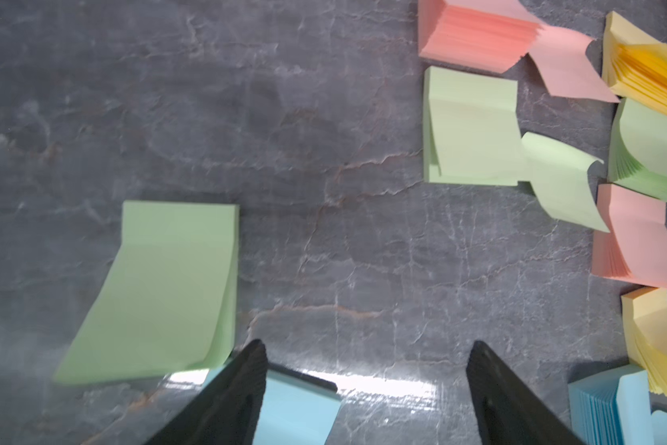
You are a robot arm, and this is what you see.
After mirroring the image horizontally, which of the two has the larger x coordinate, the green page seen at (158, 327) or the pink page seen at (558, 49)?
the green page

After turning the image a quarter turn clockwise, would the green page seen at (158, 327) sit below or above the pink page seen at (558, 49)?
above

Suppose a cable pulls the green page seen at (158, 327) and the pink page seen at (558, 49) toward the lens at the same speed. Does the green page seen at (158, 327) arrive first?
yes

